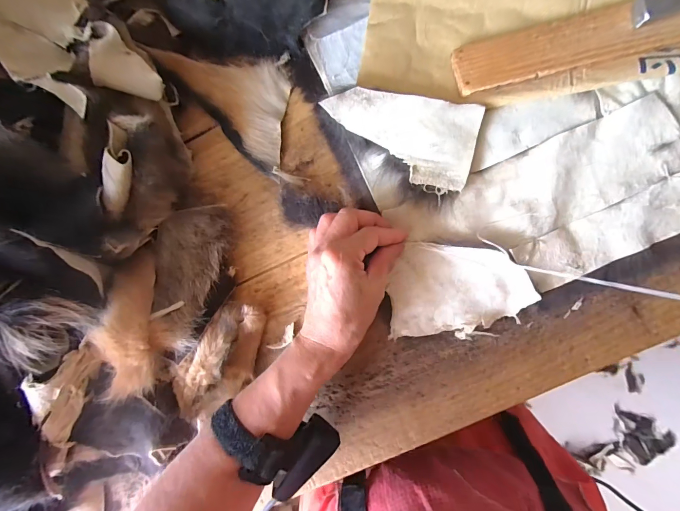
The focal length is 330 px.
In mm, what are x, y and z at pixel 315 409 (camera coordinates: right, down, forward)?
(-25, 155, 333)

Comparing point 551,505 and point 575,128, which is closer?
point 575,128

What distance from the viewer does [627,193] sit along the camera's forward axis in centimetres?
29.2

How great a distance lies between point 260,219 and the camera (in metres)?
0.354

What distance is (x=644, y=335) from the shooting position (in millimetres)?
291

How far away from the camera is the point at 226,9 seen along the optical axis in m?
0.335

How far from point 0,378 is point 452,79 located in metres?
0.482

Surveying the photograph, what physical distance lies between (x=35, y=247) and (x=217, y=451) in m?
0.209

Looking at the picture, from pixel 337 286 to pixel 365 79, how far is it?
0.202m

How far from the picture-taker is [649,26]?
0.284 m

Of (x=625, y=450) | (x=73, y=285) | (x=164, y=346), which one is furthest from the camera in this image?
(x=625, y=450)

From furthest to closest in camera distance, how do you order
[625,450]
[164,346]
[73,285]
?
1. [625,450]
2. [164,346]
3. [73,285]

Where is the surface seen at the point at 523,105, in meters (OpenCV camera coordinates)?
(0.172, -0.141, 0.312)

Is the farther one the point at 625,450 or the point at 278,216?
the point at 625,450

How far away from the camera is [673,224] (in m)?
0.285

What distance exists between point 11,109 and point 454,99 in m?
0.416

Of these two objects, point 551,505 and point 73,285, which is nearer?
point 73,285

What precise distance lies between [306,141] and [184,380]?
0.268 meters

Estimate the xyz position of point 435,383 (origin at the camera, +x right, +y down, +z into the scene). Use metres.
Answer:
(0.092, 0.123, 0.319)

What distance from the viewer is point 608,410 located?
1034 millimetres

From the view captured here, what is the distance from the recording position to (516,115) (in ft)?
1.023

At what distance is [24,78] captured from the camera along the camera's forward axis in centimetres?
29.3
